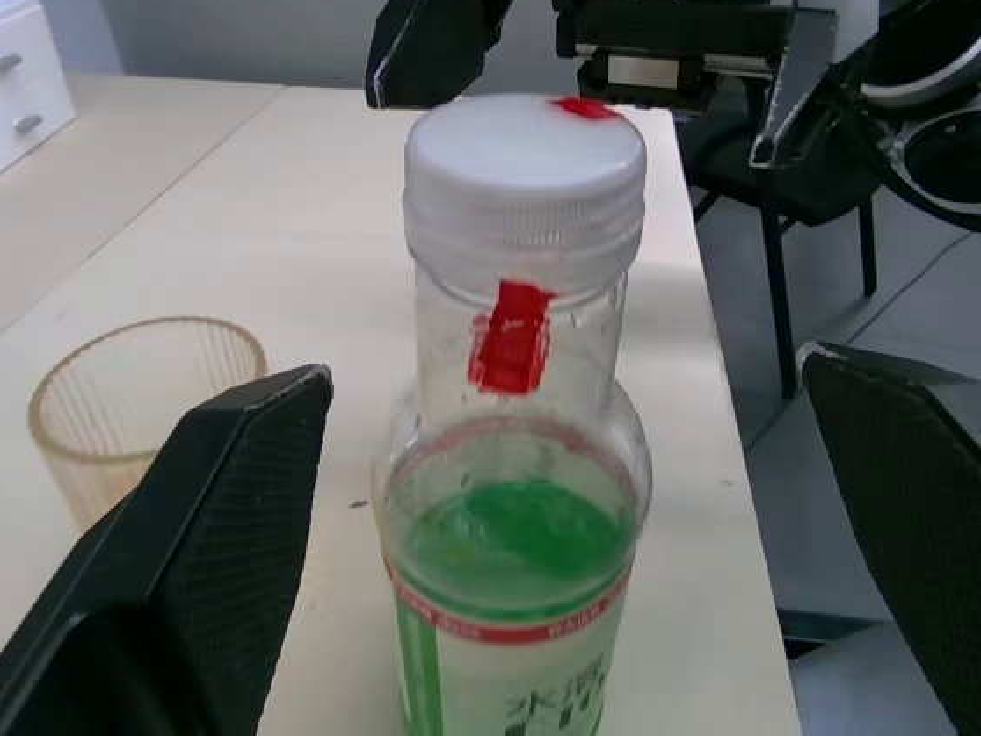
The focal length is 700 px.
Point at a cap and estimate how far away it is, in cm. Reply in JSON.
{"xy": [524, 183], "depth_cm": 9.8}
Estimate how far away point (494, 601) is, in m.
0.140
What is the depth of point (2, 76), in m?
0.527
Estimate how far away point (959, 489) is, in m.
0.067
